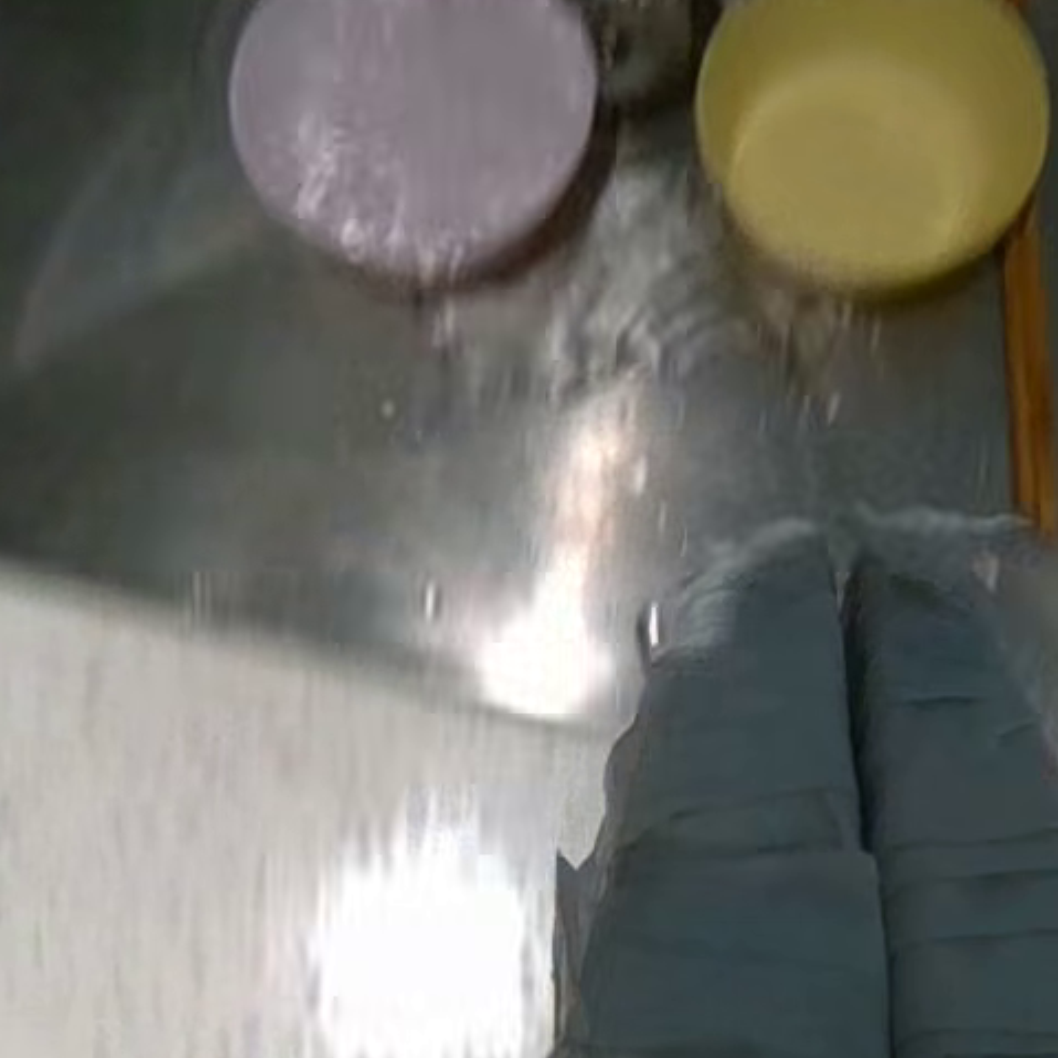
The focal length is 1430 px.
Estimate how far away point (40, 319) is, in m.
0.505
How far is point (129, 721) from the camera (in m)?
0.253
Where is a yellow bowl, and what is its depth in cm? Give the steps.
Pixel: (869, 82)
Edge pixels: (725, 199), (1029, 38)
Apparent size = √((1029 - 725)² + (199 - 38)²) = 344 px
Physical size ≈ 11.9 cm
Depth = focal length × physical size / apparent size = 1430 × 11.9 / 344 = 49.5 cm
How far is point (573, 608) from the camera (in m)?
0.482
